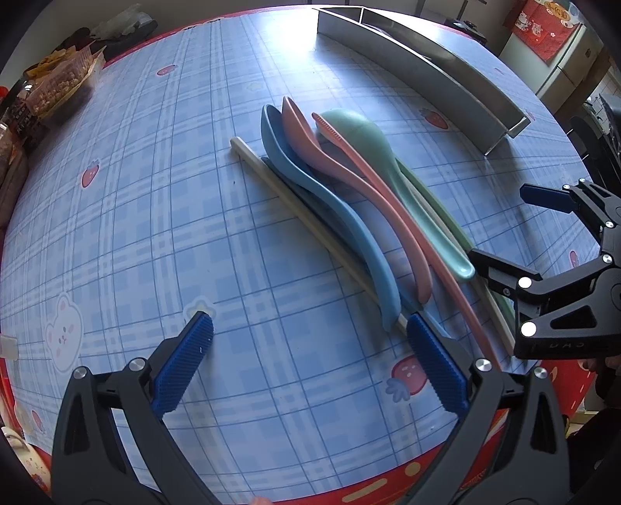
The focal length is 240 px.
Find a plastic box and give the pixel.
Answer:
(58, 86)

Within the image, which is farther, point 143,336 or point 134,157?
point 134,157

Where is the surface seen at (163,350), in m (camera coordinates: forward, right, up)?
(0.074, -0.057, -0.039)

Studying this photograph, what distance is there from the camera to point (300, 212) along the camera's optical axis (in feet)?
0.44

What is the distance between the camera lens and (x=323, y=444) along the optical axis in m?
0.10

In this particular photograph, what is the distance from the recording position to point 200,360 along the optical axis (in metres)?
0.09

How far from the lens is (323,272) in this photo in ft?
0.42

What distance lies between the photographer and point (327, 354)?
114 millimetres

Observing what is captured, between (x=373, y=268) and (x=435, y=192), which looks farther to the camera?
(x=435, y=192)

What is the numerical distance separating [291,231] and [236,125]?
9.9 cm

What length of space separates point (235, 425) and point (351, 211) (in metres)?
0.13

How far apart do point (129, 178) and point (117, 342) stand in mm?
120

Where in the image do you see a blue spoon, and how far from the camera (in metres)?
[344,211], 0.113 metres

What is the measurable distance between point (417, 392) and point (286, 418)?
74 millimetres

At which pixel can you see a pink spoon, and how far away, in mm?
(350,178), 122 mm

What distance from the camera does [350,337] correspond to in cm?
11.8

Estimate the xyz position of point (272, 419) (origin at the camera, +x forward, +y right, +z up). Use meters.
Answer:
(0.101, -0.020, -0.088)

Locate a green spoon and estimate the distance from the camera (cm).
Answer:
(391,171), 13.6 cm

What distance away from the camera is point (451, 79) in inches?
5.68

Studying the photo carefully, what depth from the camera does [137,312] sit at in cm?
11.3

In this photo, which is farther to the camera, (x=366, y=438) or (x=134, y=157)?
(x=134, y=157)
